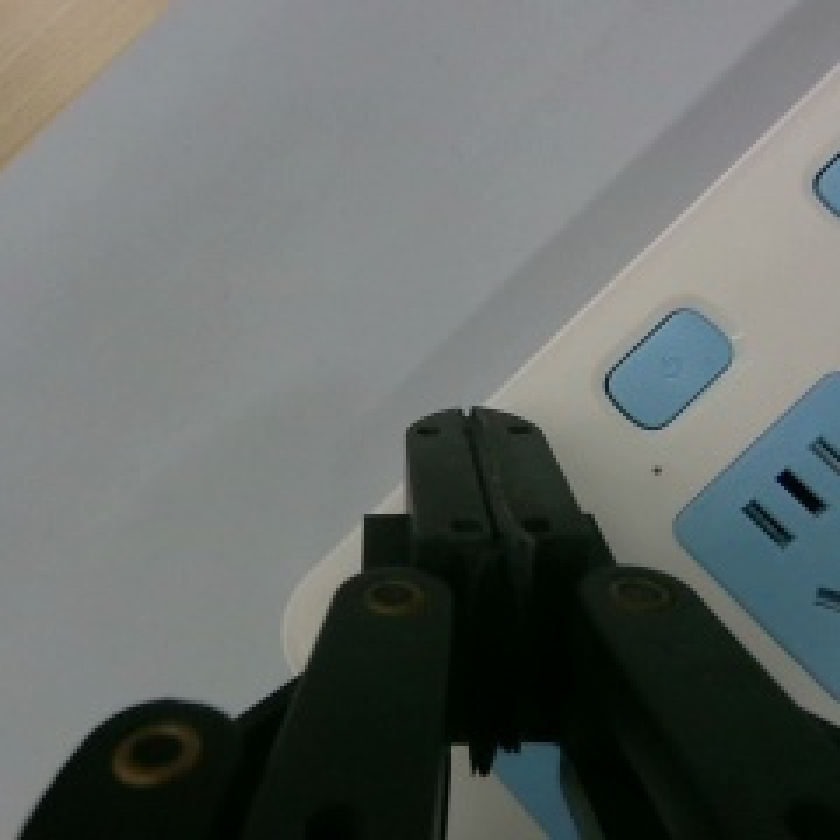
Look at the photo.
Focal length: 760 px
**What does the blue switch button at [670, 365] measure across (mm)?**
11mm

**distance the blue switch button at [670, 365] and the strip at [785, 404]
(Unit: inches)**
0.7in

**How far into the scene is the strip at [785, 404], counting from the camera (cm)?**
10.8cm

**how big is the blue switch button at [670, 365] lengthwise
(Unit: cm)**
1.8cm

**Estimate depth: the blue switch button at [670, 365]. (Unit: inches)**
4.4in

